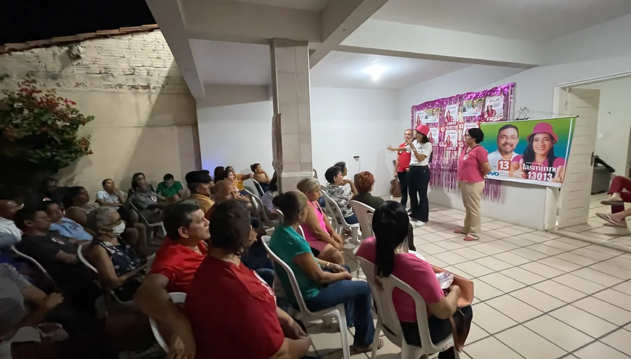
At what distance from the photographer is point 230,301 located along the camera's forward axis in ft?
3.50

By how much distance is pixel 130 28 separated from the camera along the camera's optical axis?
488 centimetres

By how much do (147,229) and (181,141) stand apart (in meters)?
2.10

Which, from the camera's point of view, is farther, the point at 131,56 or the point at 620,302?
the point at 131,56

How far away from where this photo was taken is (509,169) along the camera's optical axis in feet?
14.0

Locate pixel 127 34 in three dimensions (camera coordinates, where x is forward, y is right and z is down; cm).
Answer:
(491, -314, -242)

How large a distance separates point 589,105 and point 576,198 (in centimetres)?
125

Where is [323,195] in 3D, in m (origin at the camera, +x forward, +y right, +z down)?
(3.47, 0.10, 0.19)

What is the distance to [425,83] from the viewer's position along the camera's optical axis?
5863 mm

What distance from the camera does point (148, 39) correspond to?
5.02 meters

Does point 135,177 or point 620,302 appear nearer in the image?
point 620,302

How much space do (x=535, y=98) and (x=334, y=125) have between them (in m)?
3.46

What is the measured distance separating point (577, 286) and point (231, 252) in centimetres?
299

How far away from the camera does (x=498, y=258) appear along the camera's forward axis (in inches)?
124

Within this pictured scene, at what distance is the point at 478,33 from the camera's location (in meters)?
3.48

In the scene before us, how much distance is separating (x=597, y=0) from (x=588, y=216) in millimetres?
3023

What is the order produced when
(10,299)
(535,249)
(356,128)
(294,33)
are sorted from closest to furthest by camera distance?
(10,299) < (294,33) < (535,249) < (356,128)

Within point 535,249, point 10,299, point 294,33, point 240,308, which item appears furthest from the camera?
point 535,249

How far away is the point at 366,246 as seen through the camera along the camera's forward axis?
4.95 ft

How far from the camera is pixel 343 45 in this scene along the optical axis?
2842 millimetres

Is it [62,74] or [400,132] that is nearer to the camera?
[62,74]

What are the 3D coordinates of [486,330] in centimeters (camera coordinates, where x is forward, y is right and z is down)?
(203, 118, 104)

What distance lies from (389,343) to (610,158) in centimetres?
699
